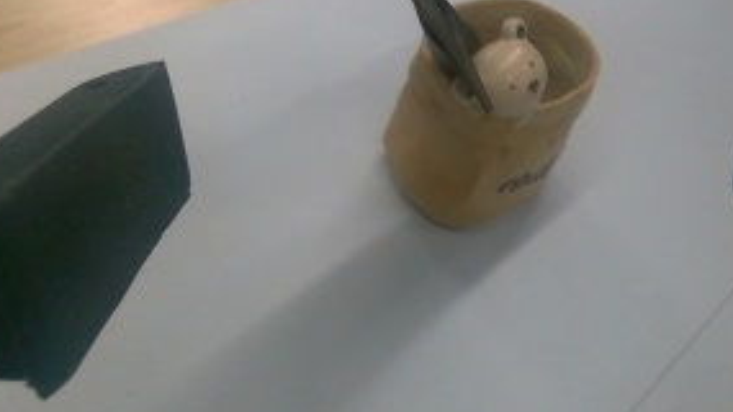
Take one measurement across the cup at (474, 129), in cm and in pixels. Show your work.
True size ≈ 10.9 cm
Edge pixels: (430, 219), (538, 3)
Size in the image = √((538 − 430)² + (219 − 3)²) = 241 px
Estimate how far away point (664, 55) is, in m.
0.375
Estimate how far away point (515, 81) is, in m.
0.185
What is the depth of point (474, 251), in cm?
25.4
